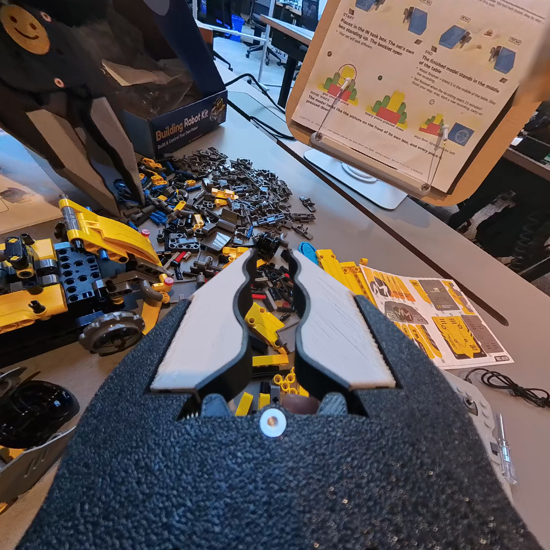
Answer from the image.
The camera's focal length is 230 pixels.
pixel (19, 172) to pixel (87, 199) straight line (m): 0.077
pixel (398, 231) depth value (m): 0.412
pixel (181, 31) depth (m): 0.298
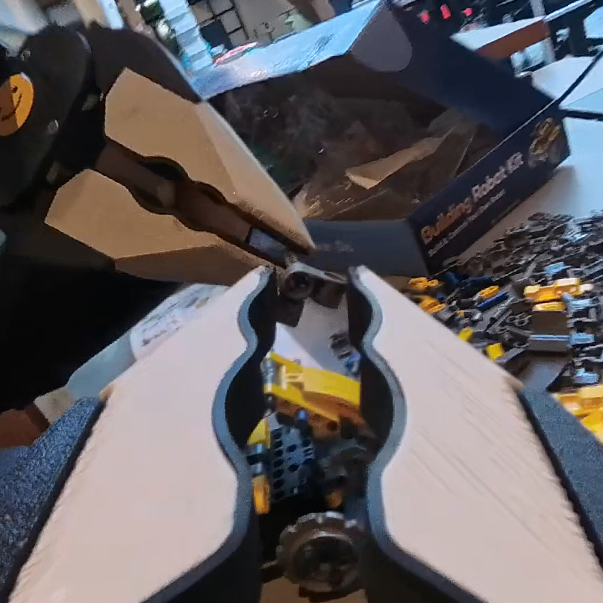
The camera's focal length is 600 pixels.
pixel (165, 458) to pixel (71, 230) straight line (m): 0.154
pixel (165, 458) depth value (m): 0.082
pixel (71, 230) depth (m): 0.216
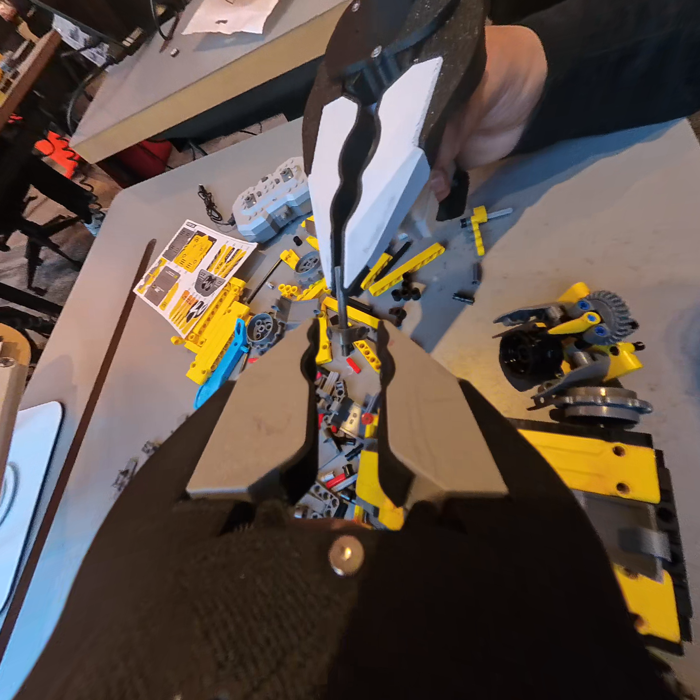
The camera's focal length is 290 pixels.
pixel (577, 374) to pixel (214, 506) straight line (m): 0.184
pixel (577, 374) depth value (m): 0.162
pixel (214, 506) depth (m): 0.061
